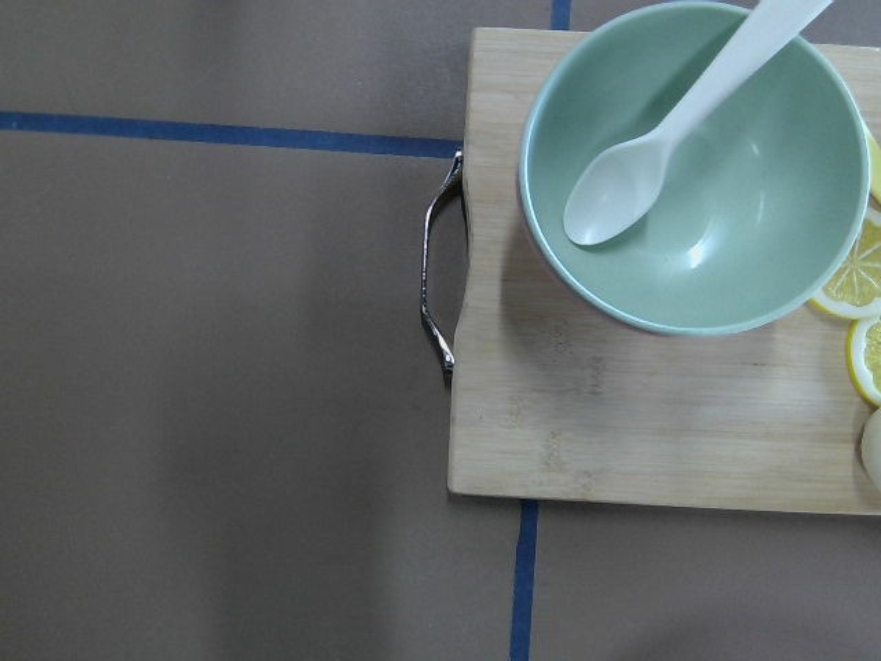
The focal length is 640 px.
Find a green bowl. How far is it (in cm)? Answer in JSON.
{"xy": [753, 221], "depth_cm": 29.0}
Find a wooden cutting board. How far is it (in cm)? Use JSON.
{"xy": [580, 405], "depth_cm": 32.1}
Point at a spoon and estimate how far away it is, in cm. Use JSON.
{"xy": [613, 193], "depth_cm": 29.2}
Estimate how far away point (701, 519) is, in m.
0.329
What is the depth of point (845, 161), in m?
0.257
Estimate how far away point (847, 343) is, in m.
0.322
